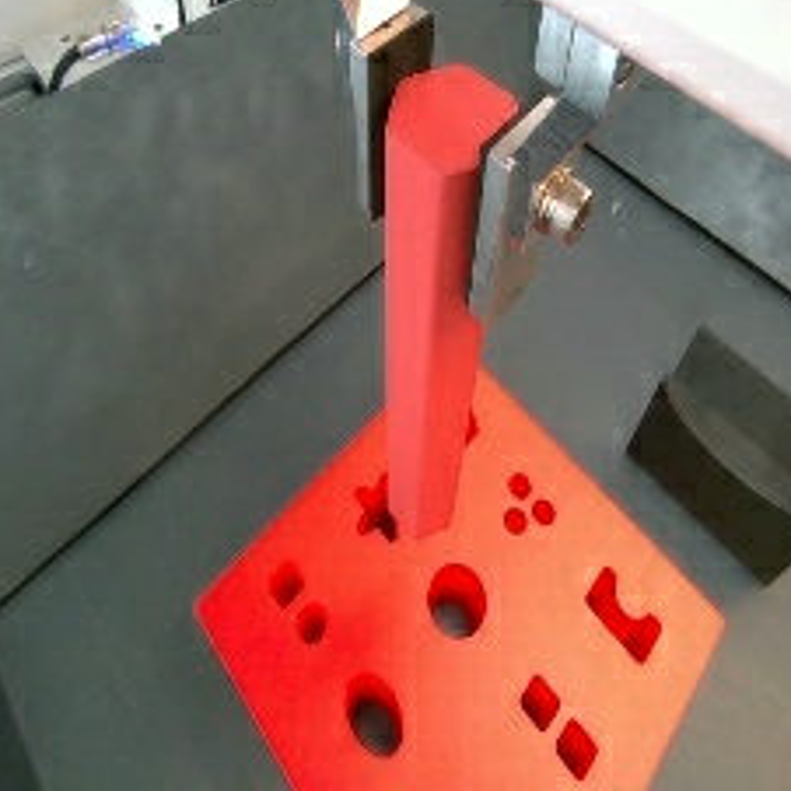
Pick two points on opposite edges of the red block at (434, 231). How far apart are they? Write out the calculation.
True size ≈ 15.6 cm
Edge pixels: (392, 512), (459, 69)
Size in pixels = √((459 − 392)² + (512 − 69)²) = 448 px
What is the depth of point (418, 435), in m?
0.200
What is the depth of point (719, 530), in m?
0.403
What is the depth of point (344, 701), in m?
0.304
